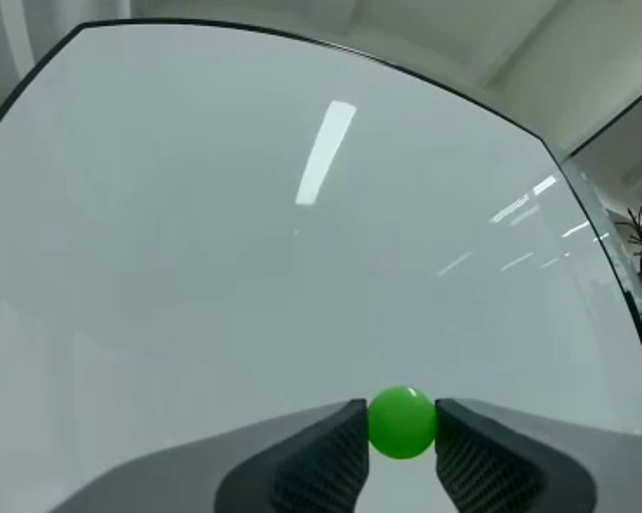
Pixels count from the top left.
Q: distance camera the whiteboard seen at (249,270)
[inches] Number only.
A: 8.4
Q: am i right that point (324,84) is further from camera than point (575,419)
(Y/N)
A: Y
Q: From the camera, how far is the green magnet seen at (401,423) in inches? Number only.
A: 3.5
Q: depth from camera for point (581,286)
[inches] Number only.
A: 13.1
